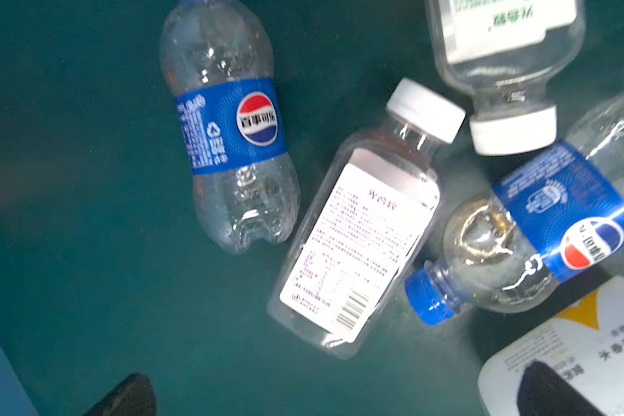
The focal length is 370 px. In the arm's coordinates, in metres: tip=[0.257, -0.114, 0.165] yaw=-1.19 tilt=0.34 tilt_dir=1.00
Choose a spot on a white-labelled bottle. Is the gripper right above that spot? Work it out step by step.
White-labelled bottle: pixel (363, 236)
Going straight down, the gripper lands at: (366, 231)
Gap right in the picture ≈ -0.001 m
Gap up in the picture ≈ -0.004 m
Picture right, in the arm's axes = (cos(yaw), sin(yaw)) = (cos(-1.19), sin(-1.19)) = (0.372, -0.928)
Picture up, in the arm's axes = (-sin(yaw), cos(yaw)) = (0.928, 0.372)
Move = gap right × picture right + gap up × picture up = -0.001 × (0.372, -0.928) + (-0.004) × (0.928, 0.372) = (-0.004, -0.001) m
New position = tip + move = (0.257, -0.114) + (-0.004, -0.001) = (0.253, -0.115) m
Length of the move = √((-0.004)² + (-0.001)²) = 0.004 m
Lined up (within 0.02 m)? 0.004 < 0.02, so yes
